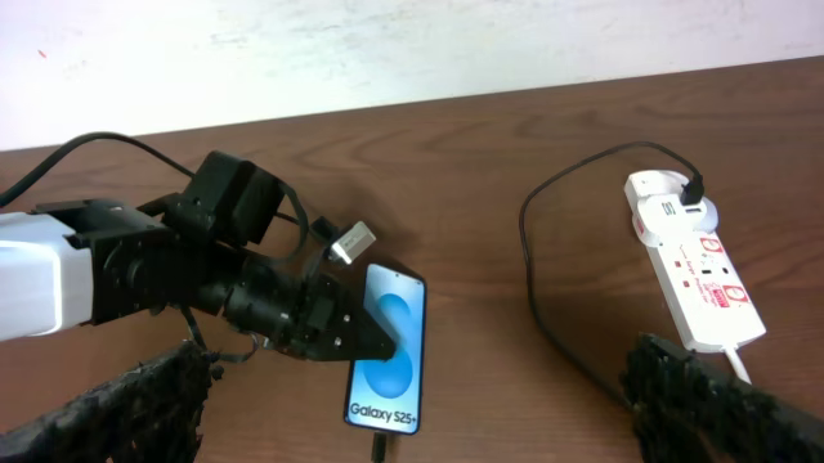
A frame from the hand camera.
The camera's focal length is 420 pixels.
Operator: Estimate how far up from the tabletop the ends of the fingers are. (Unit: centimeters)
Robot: 32.3cm
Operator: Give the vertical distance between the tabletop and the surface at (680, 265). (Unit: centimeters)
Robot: 2.5cm
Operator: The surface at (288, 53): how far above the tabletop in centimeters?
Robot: 12.5cm
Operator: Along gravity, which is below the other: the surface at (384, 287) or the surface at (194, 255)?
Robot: the surface at (384, 287)
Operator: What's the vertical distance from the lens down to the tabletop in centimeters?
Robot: 41.8cm
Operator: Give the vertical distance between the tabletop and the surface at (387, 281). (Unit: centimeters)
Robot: 7.2cm
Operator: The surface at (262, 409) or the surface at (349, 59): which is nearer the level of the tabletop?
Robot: the surface at (262, 409)
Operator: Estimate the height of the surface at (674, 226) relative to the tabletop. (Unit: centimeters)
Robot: 5.4cm
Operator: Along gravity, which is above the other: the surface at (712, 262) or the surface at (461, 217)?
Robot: the surface at (712, 262)
